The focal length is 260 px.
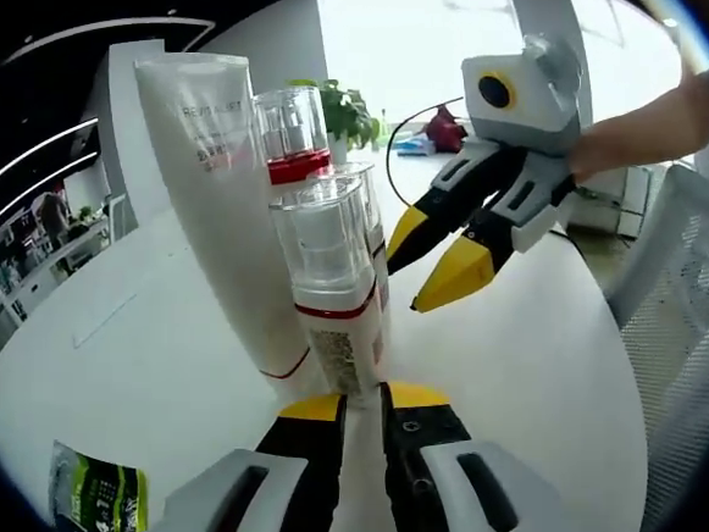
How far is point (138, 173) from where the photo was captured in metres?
1.718

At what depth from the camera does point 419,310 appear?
0.443 ft

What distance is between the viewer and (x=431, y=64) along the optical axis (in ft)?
5.297

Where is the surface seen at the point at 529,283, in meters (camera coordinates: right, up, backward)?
(0.166, -0.017, -0.206)

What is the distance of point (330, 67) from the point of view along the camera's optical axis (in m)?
1.863

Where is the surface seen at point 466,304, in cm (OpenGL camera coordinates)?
(9.3, -3.2, -20.0)

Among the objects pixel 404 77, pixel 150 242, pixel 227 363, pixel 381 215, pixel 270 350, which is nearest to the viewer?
pixel 270 350

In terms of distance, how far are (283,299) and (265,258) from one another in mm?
23

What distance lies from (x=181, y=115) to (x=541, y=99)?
169 millimetres

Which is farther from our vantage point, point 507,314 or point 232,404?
point 507,314

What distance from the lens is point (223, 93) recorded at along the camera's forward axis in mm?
76

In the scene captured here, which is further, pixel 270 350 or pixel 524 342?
pixel 524 342

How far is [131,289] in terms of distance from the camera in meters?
0.298

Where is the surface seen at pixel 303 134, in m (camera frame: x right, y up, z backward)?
(-0.027, 0.069, -0.121)

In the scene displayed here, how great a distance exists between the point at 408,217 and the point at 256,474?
160mm

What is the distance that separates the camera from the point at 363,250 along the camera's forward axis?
0.276ft

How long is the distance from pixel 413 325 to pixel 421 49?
2378mm

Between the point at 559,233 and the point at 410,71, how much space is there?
2.164 metres

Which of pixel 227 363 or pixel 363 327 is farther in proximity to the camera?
pixel 227 363

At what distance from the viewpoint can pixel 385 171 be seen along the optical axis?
686 mm

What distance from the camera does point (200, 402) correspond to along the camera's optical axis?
14.2 centimetres

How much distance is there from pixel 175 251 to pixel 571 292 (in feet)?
1.916

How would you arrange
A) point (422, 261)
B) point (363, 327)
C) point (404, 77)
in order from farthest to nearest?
point (404, 77) > point (422, 261) > point (363, 327)
